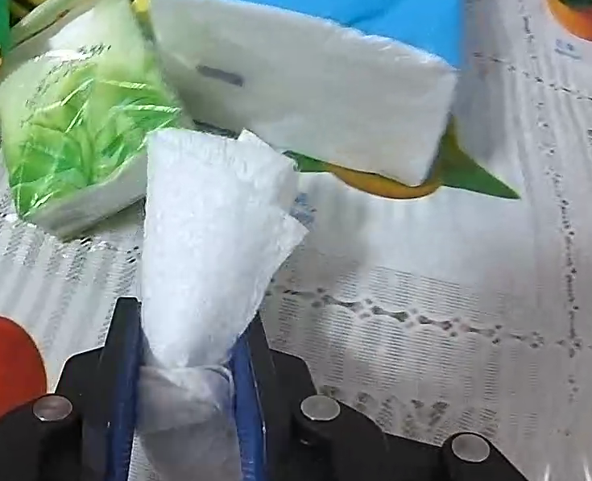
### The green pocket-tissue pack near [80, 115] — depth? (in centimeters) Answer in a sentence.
The green pocket-tissue pack near [80, 115] appears at a camera distance of 12.5 cm.

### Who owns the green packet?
The photo can't tell me that

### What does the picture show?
A black and blue gripper is working above a patterned white tablecloth, with a green packet and a blue and white packet nearby.

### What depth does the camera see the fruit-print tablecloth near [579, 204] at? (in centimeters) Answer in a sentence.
The photo places the fruit-print tablecloth near [579, 204] at a depth of 16.5 cm.

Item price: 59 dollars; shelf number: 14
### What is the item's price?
59 dollars

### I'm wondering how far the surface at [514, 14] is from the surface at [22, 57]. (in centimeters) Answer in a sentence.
The surface at [22, 57] and the surface at [514, 14] are 22.2 cm apart.

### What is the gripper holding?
A white tissue

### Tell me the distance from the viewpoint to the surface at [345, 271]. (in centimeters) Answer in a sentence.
The distance between the lens and the surface at [345, 271] is 14.4 cm.

